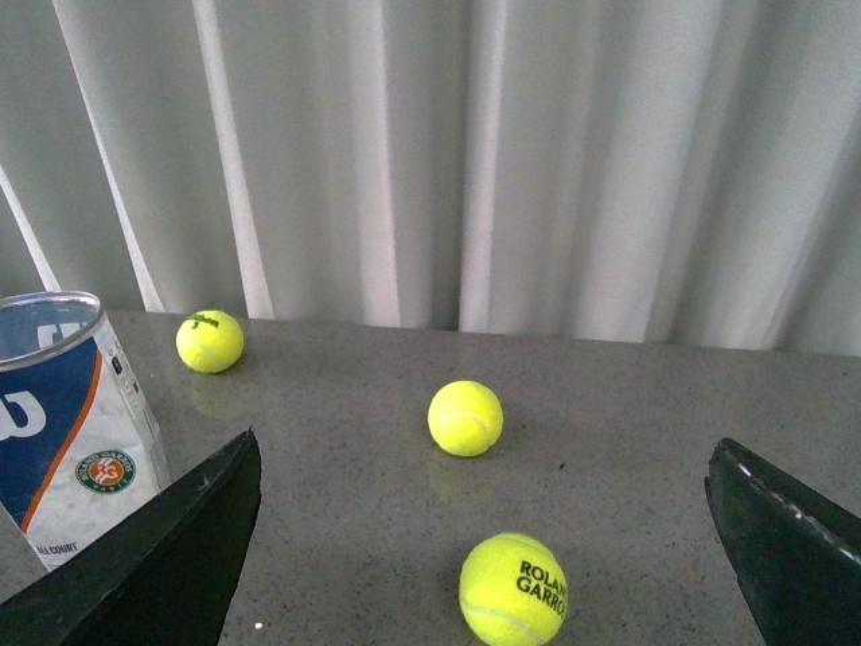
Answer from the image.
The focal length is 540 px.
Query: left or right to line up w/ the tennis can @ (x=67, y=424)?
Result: The tennis can @ (x=67, y=424) is positioned to the gripper's left.
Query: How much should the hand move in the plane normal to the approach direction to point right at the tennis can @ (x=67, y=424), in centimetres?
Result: The alignment correction needed for the tennis can @ (x=67, y=424) in the gripper's frame is 18.6 centimeters left and 10.0 centimeters down.
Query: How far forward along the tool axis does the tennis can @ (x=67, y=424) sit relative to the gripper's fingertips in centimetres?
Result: Ignoring sideways offset, the tennis can @ (x=67, y=424) is ahead of the fingertips along the gripper's pointing direction by 12.5 centimeters.
